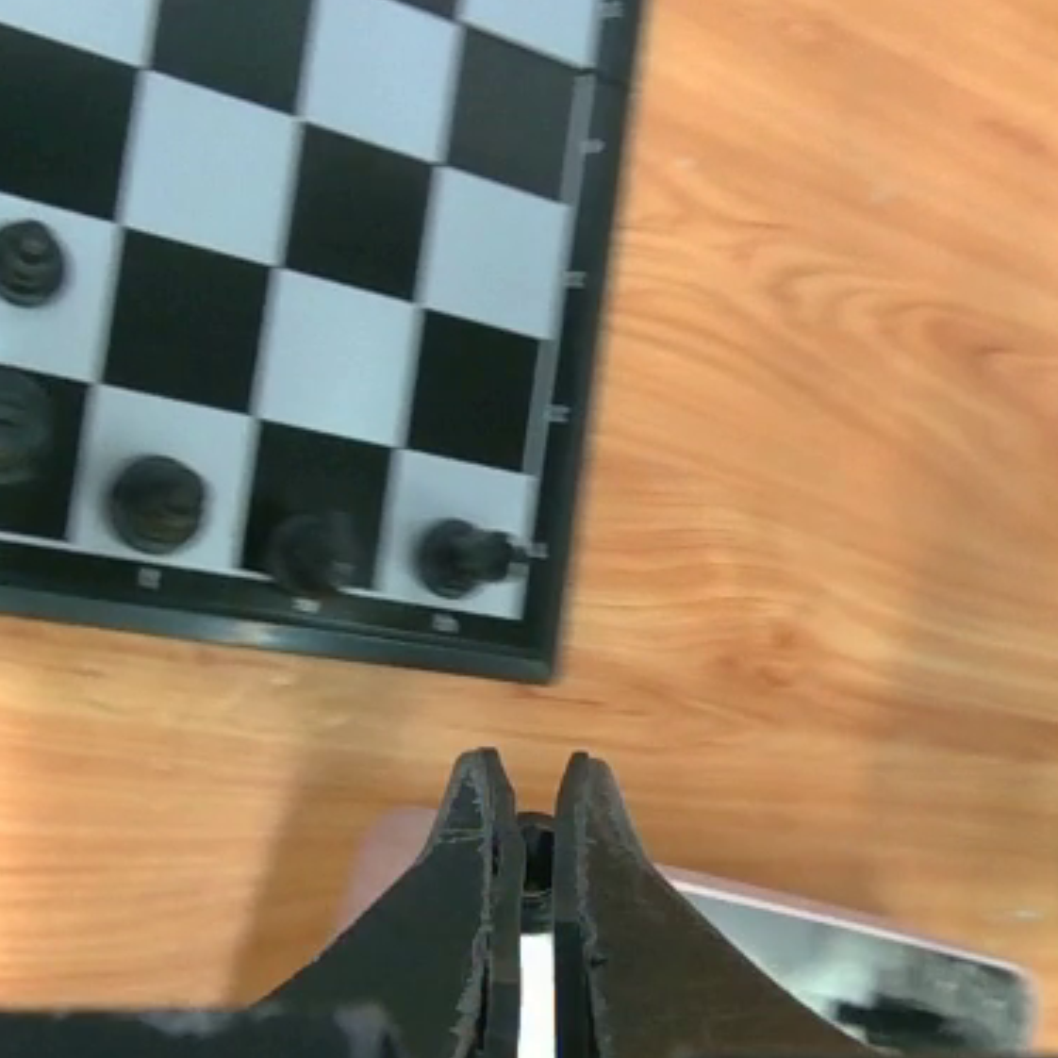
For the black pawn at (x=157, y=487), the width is two centimetres.
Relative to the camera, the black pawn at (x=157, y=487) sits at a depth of twenty-four centimetres.
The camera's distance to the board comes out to twenty-five centimetres.
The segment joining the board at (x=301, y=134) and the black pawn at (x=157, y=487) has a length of eight centimetres.
